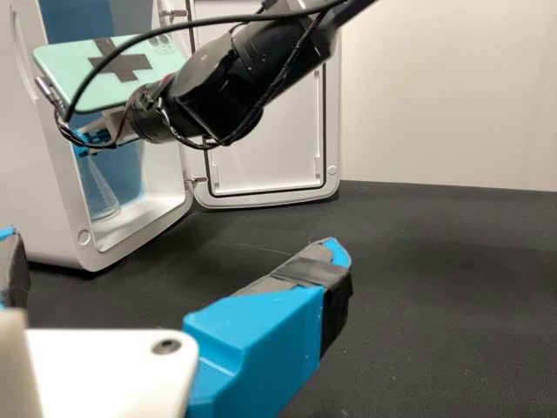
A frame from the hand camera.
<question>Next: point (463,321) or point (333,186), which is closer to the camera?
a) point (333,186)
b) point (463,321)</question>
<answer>b</answer>
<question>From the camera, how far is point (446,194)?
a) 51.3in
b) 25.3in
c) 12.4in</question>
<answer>b</answer>
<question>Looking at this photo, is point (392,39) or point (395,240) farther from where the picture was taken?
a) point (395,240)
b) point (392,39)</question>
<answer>b</answer>
